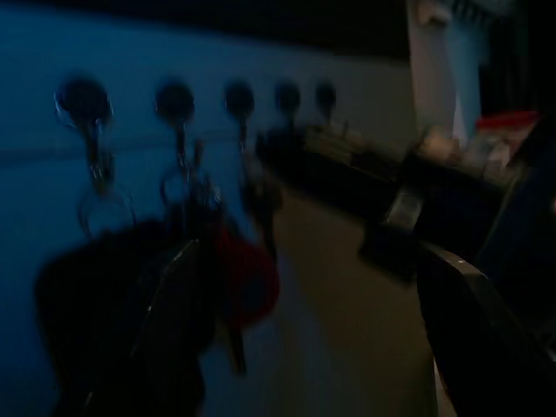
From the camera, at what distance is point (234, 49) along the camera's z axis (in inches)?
7.87

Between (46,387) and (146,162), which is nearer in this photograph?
(46,387)

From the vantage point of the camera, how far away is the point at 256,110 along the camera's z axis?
207 millimetres

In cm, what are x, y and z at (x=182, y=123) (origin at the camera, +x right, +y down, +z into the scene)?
(-4.6, -4.2, 17.1)

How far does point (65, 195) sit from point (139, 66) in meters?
0.066

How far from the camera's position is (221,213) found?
0.569ft

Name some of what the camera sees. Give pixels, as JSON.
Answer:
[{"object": "red fob", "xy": [248, 282]}]

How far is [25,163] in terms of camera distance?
124mm

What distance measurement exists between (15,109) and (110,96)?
35 millimetres

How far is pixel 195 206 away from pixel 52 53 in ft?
0.272

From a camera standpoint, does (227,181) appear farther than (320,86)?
No

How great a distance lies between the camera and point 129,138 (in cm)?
15.2

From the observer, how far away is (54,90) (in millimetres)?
131

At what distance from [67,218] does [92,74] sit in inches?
2.34

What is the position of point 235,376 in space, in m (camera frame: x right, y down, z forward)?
(-0.023, 0.091, 0.190)

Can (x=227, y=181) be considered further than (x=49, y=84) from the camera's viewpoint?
Yes

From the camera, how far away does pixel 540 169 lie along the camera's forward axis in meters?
0.103

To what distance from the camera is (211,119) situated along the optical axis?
18.4 centimetres
